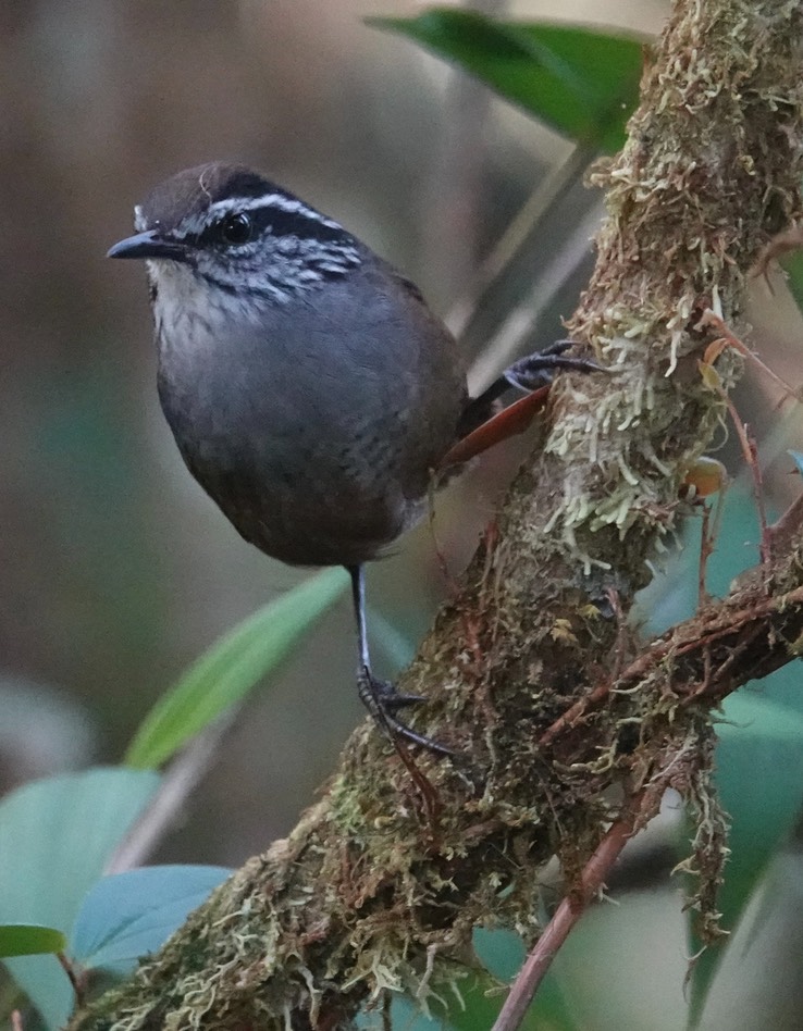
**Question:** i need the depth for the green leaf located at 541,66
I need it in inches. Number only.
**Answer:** 11.1

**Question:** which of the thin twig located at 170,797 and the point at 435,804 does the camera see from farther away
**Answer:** thin twig located at 170,797

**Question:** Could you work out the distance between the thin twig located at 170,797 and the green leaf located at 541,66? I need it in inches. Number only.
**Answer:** 6.6

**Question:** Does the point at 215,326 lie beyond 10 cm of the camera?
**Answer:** Yes

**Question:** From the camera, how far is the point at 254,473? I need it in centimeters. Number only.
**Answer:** 25.9

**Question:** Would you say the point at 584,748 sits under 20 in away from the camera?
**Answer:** Yes

